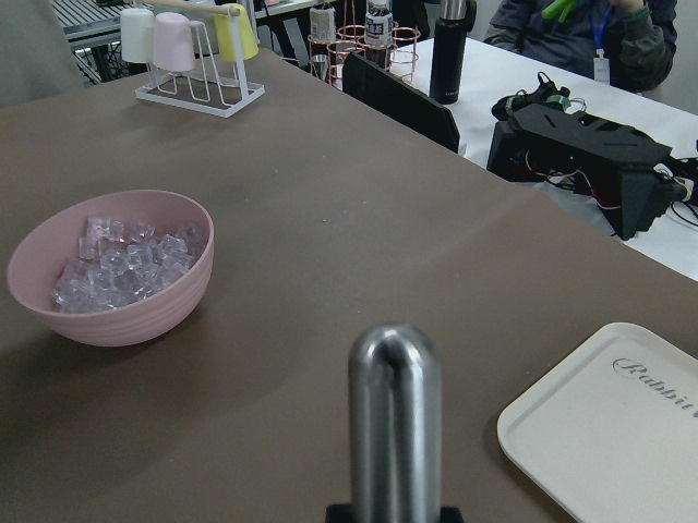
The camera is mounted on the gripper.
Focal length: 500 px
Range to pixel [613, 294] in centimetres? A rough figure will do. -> 58 cm
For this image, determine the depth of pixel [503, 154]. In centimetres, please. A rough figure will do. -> 90 cm
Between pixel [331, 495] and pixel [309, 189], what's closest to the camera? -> pixel [331, 495]
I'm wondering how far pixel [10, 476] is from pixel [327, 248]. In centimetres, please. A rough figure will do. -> 40 cm
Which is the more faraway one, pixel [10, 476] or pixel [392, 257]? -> pixel [392, 257]
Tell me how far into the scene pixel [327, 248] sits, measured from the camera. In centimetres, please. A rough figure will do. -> 65 cm
